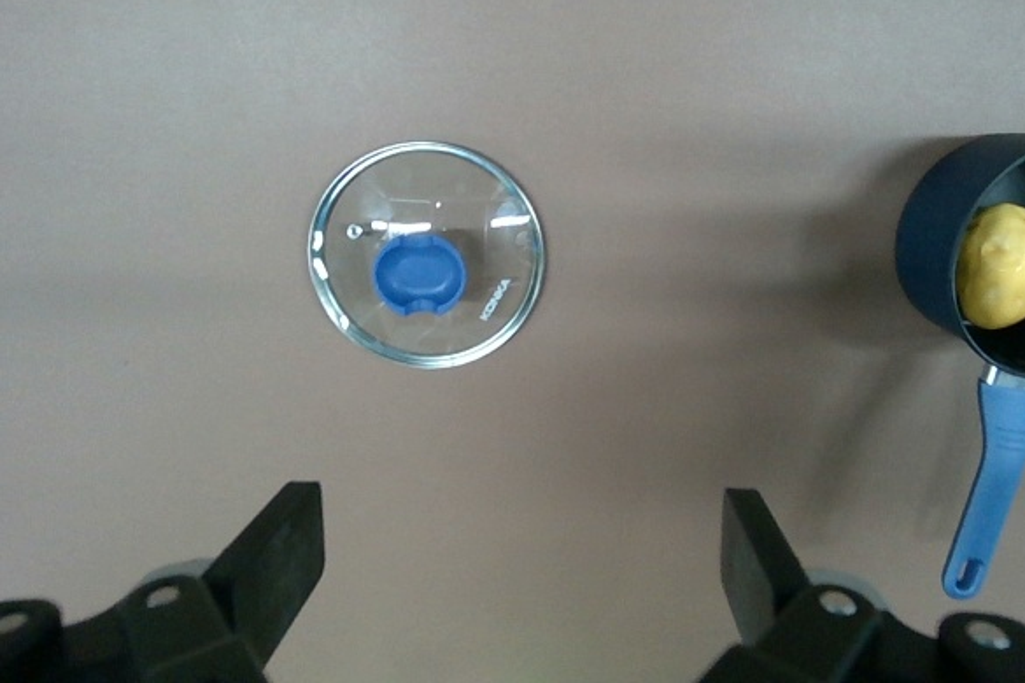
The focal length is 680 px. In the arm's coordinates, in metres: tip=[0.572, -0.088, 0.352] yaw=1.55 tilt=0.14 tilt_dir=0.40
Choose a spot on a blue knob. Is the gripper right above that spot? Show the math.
Blue knob: pixel (417, 272)
Going straight down, the gripper lands at: (525, 253)
Gap right in the picture ≈ -0.073 m
Gap up in the picture ≈ -0.002 m
Picture right, in the arm's axes = (cos(yaw), sin(yaw)) = (cos(1.55), sin(1.55)) = (0.021, 1.000)
Picture up, in the arm's axes = (-sin(yaw), cos(yaw)) = (-1.000, 0.021)
Move = gap right * picture right + gap up * picture up = -0.073 * (0.021, 1.000) + (-0.002) * (-1.000, 0.021) = (0.000, -0.073) m
Goal = tip + move = (0.572, -0.088) + (0.000, -0.073) = (0.572, -0.161) m
Distance to move = sqrt(0.000^2 + (-0.073)^2) = 0.073 m
Lined up (within 0.02 m)? 0.073 >= 0.02, so no
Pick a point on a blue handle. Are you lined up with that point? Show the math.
Blue handle: pixel (1003, 393)
Going straight down, the gripper lands at: (525, 253)
Gap right in the picture ≈ 0.334 m
Gap up in the picture ≈ -0.097 m
Picture right, in the arm's axes = (cos(yaw), sin(yaw)) = (cos(1.55), sin(1.55)) = (0.021, 1.000)
Picture up, in the arm's axes = (-sin(yaw), cos(yaw)) = (-1.000, 0.021)
Move = gap right * picture right + gap up * picture up = 0.334 * (0.021, 1.000) + (-0.097) * (-1.000, 0.021) = (0.104, 0.332) m
Goal = tip + move = (0.572, -0.088) + (0.104, 0.332) = (0.676, 0.244) m
Distance to move = sqrt(0.104^2 + 0.332^2) = 0.348 m
Lined up (within 0.02 m)? 0.348 >= 0.02, so no
